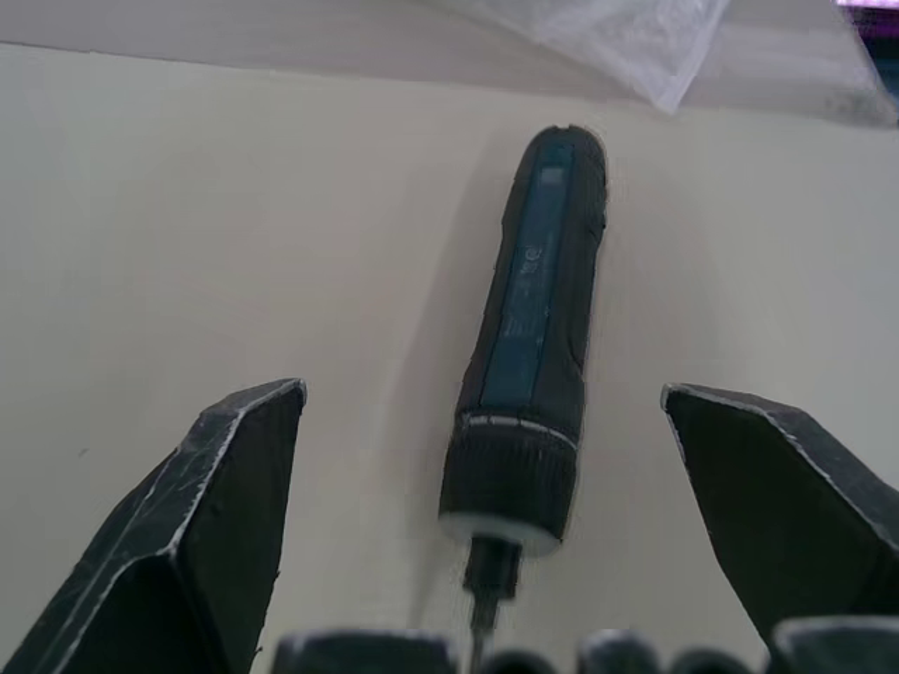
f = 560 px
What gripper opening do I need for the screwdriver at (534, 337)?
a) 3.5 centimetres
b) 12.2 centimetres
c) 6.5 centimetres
a
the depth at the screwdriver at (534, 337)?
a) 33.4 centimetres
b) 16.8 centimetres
b
